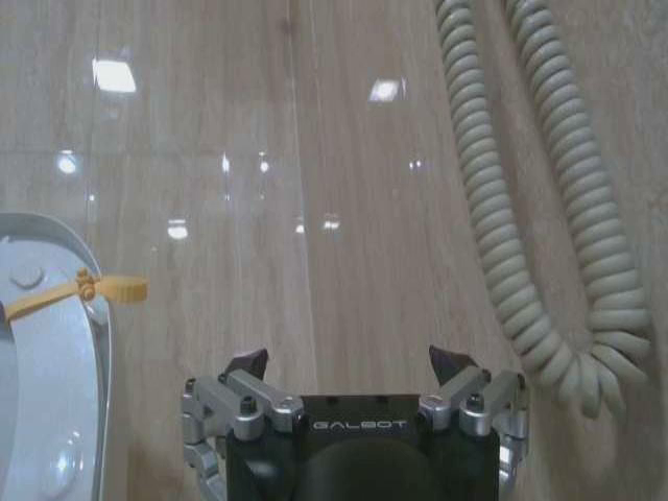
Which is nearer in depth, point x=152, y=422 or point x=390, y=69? point x=390, y=69
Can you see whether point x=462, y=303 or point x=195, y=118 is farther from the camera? point x=195, y=118
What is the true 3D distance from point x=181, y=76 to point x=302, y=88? 12.1 in
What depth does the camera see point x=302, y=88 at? 32.2 in
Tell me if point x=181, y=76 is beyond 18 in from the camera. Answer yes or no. yes
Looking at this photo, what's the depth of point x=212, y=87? 33.4 in
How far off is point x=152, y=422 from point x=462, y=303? 26.1 in
